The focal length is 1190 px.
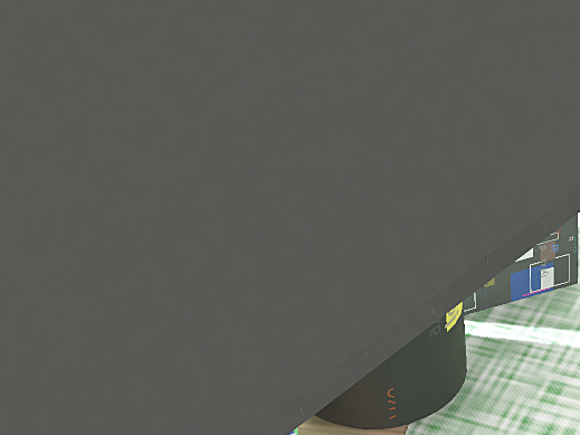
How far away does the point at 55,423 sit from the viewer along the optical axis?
28.2cm

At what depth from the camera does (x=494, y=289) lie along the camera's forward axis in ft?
2.080

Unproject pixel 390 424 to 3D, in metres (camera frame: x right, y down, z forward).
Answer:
(0.047, 0.097, 0.559)

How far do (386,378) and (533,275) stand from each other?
0.433 ft

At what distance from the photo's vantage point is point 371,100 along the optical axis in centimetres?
33.1

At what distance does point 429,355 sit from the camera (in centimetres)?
54.7

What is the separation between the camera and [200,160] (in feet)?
0.956

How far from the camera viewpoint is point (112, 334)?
0.287m

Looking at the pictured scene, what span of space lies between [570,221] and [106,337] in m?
0.391

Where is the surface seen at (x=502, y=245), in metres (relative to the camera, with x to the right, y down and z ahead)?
(0.071, 0.009, 0.404)

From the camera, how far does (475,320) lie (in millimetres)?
634

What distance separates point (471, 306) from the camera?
2.084 feet

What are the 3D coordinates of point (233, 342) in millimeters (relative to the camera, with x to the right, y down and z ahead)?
(-15, 34, 320)

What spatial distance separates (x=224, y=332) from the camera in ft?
1.038
